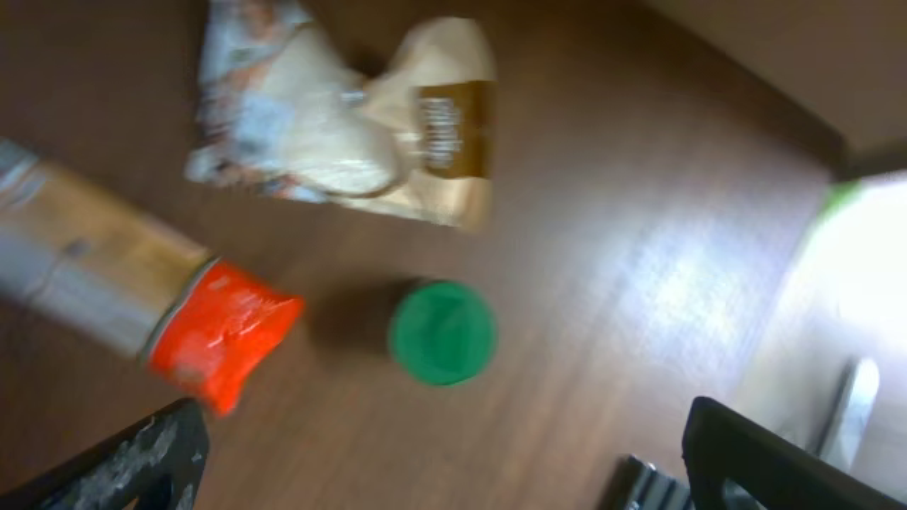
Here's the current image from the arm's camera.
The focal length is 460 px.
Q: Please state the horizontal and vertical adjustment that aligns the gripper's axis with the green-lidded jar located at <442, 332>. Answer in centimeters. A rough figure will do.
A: left: 1, down: 9
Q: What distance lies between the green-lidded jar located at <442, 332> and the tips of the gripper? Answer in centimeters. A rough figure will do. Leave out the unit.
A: 19
